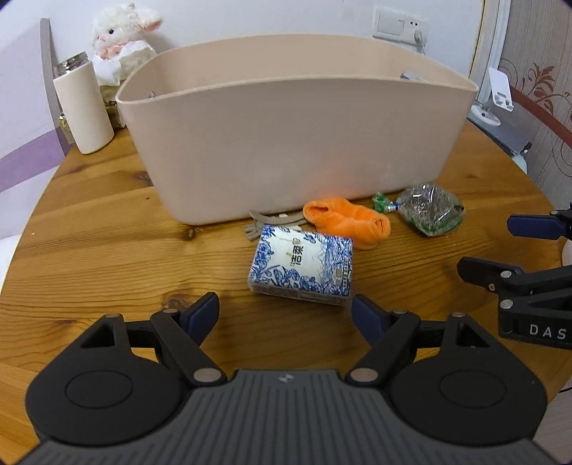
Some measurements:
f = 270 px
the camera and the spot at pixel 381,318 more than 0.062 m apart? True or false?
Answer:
True.
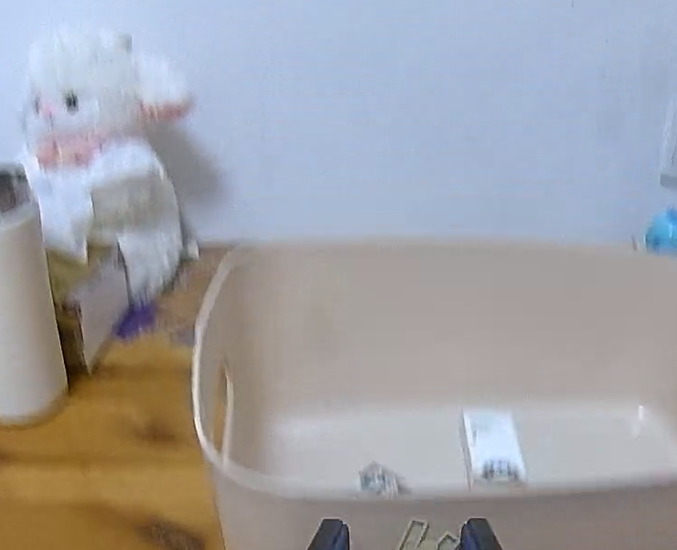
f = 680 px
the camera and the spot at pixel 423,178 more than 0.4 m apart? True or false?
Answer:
True.
